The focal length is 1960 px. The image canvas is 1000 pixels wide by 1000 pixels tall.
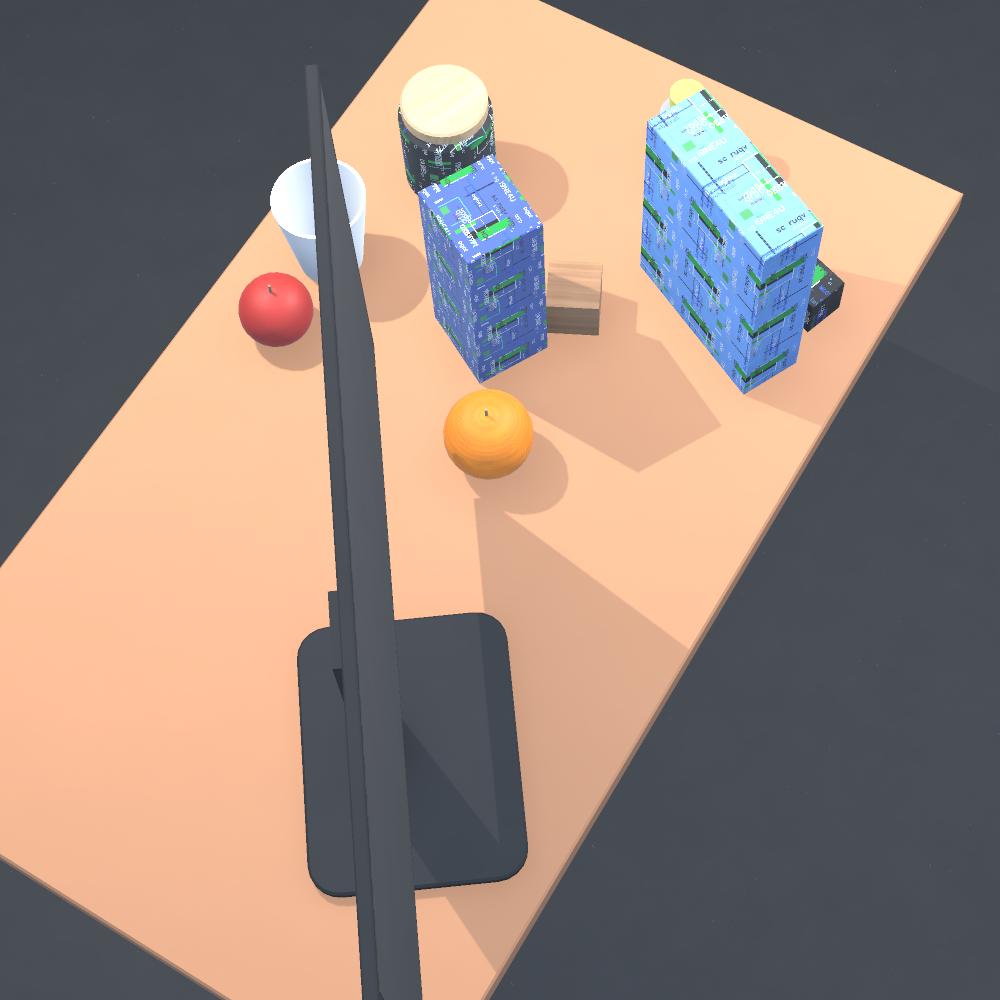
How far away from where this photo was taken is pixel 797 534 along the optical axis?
240.5 centimetres

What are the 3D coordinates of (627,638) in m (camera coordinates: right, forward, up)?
(0.103, 1.578, -0.112)

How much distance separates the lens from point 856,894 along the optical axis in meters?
2.217

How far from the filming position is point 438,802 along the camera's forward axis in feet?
4.977

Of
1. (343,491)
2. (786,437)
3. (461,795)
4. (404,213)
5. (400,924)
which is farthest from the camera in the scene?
(404,213)

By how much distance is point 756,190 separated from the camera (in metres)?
1.495

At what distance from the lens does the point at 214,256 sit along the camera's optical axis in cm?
260.6

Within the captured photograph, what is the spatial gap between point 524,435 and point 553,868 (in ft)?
1.146

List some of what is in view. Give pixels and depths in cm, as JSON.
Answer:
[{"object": "monitor", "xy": [433, 669], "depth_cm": 156.3}, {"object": "box", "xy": [485, 267], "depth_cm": 152.1}]

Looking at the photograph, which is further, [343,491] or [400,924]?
[400,924]

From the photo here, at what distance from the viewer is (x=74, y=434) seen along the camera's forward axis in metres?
2.503

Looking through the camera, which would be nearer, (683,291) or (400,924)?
(400,924)

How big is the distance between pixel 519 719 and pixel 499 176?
0.428 metres

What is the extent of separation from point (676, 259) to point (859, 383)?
2.989 feet

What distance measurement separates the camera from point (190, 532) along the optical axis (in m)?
1.632

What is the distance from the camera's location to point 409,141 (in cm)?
168.1

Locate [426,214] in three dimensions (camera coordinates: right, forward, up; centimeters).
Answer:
(-5.8, 154.3, 22.5)

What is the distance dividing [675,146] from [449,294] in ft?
0.745
